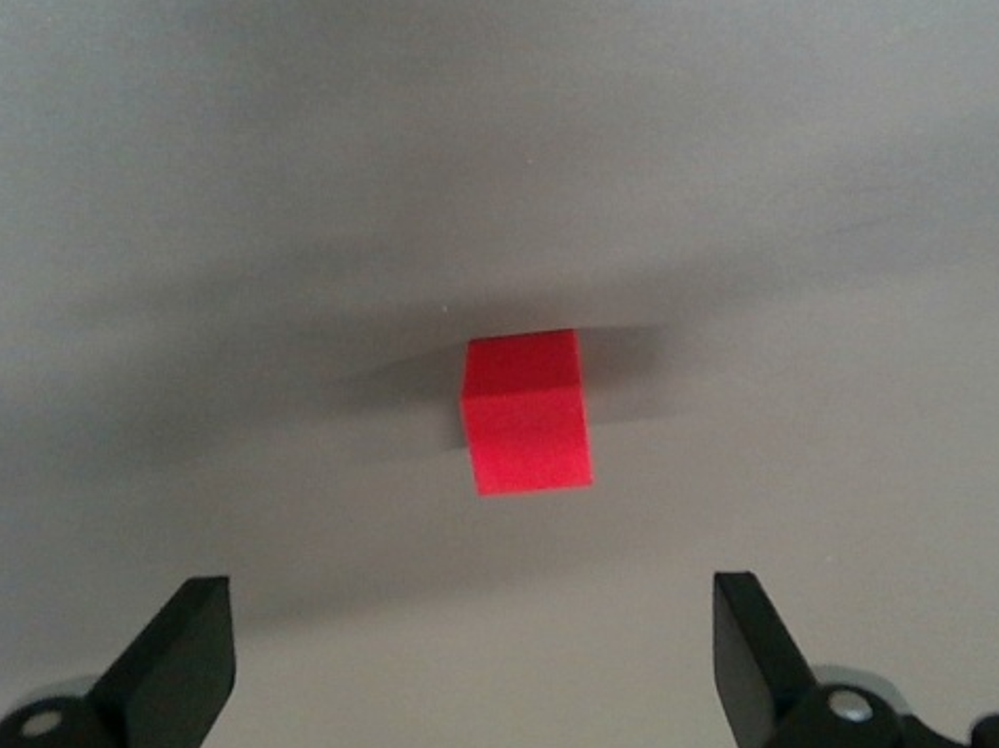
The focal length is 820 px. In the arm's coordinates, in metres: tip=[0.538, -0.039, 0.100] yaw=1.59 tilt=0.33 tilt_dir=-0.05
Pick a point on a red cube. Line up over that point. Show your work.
Red cube: pixel (530, 416)
Spot straight below the gripper: (494, 369)
Gap right in the image ≈ 0.011 m
Gap up in the image ≈ -0.009 m
Image right, in the arm's axes = (cos(yaw), sin(yaw)) = (cos(1.59), sin(1.59)) = (-0.019, 1.000)
Image up, in the arm's axes = (-sin(yaw), cos(yaw)) = (-1.000, -0.019)
Move = gap right × image right + gap up × image up = 0.011 × (-0.019, 1.000) + (-0.009) × (-1.000, -0.019) = (0.009, 0.011) m
New position = tip + move = (0.538, -0.039) + (0.009, 0.011) = (0.547, -0.028) m
Distance to move = √(0.009² + 0.011²) = 0.014 m
Lined up before moving (within 0.02 m)? 0.014 < 0.02, so yes
